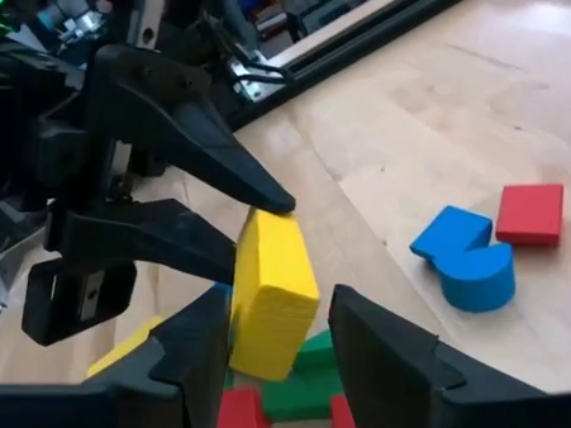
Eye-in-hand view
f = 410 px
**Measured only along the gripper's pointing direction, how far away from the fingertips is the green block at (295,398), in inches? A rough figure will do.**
~3 in.

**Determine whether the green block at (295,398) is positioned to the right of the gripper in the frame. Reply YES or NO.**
YES.

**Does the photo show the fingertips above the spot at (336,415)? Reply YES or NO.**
YES.

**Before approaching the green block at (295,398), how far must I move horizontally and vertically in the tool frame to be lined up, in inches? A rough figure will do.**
1 in to the right; 4 in down.

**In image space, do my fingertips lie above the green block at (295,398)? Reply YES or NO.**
YES.

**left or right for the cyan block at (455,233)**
Right.

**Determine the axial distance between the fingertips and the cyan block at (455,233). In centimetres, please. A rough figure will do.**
~13 cm.

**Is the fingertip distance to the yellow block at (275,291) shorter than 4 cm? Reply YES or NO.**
YES.

